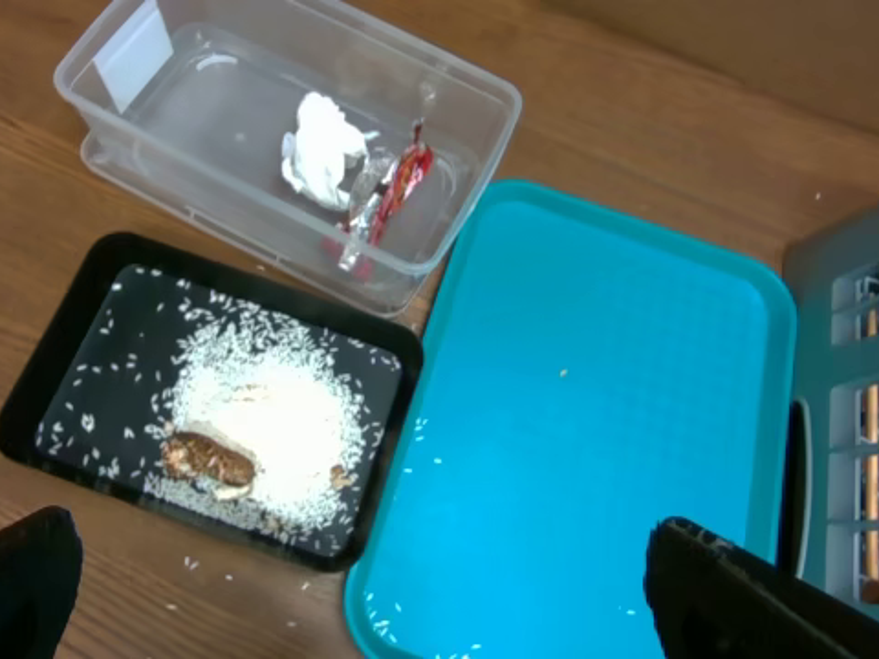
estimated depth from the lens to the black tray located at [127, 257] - 19.0 inches
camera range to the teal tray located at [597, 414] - 19.0 inches
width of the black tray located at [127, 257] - 7.6 inches
